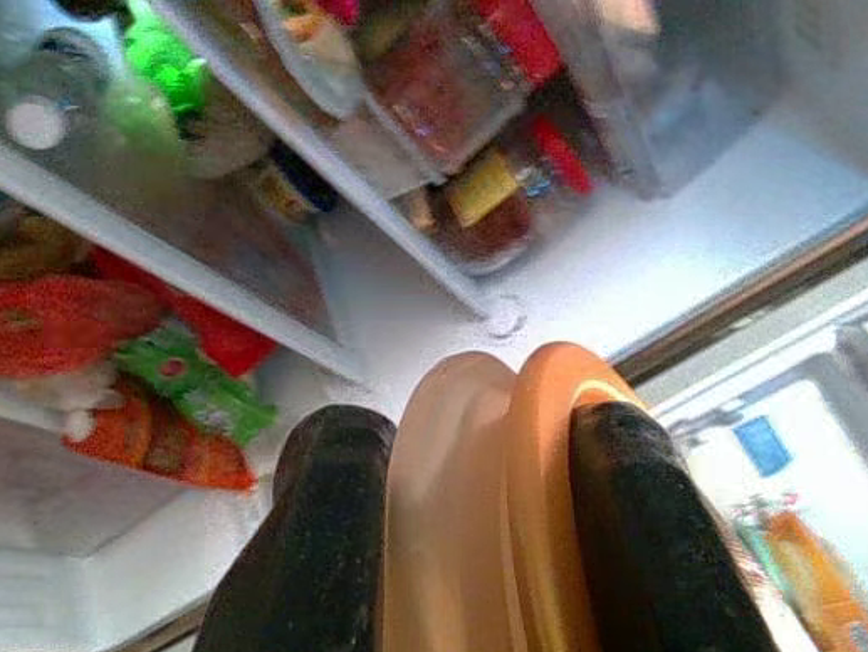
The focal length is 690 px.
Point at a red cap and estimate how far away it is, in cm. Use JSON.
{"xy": [551, 141], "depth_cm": 58.3}
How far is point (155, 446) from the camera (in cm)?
68.2
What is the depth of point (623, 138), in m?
0.577
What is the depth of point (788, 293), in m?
0.553
